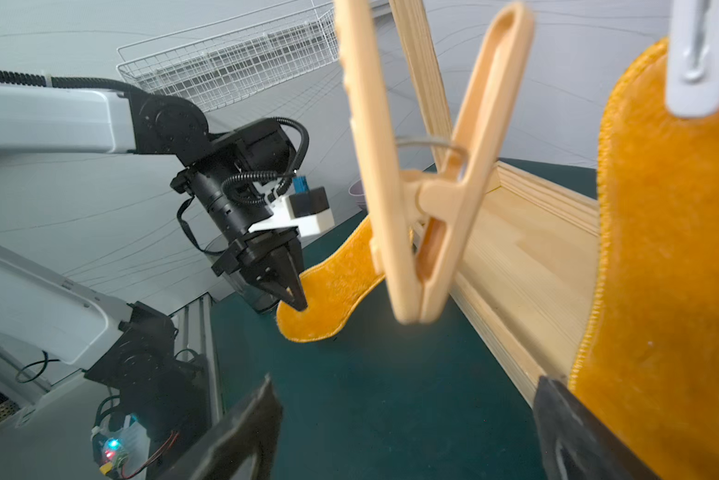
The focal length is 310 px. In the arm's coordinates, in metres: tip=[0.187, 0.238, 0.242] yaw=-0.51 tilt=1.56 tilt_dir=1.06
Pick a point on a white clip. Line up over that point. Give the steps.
White clip: pixel (703, 29)
Where the gripper would land: below the image
Gap right in the image: about 0.097 m
Gap up in the image: about 0.028 m
Image right, in the arm's axes = (cos(yaw), sin(yaw)) = (cos(-0.51), sin(-0.51)) = (0.873, -0.488)
Image up, in the arm's axes = (-sin(yaw), cos(yaw)) = (0.488, 0.873)
Move = gap right * image right + gap up * image up = 0.097 * (0.873, -0.488) + 0.028 * (0.488, 0.873) = (0.098, -0.023) m
Goal = tip + move = (0.187, 0.238) + (0.098, -0.023) = (0.285, 0.215) m
Distance to move = sqrt(0.098^2 + (-0.023)^2) = 0.101 m
Lined up already (within 0.02 m)? 0.101 >= 0.02, so no
